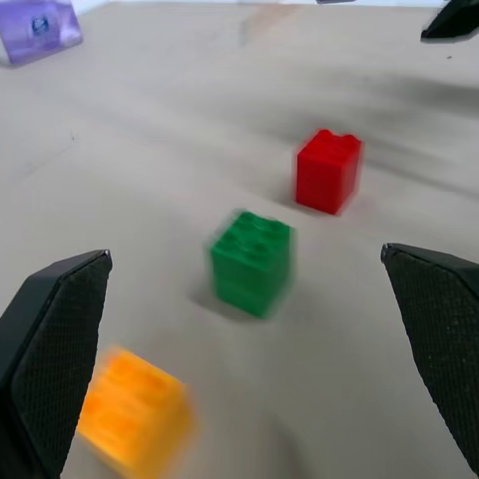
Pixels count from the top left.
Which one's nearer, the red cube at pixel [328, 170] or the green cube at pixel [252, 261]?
green cube
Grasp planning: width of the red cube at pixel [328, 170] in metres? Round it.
0.04
